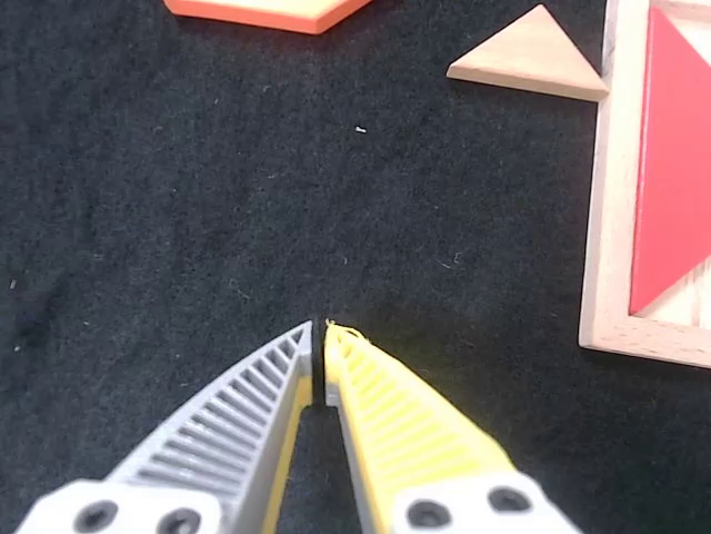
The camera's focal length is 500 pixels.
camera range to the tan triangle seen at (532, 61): 15.8 centimetres
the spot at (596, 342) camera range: 14.4 centimetres
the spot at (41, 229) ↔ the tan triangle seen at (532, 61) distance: 16.1 centimetres
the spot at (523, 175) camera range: 15.5 centimetres
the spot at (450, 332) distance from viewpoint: 14.9 centimetres
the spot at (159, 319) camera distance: 15.2 centimetres
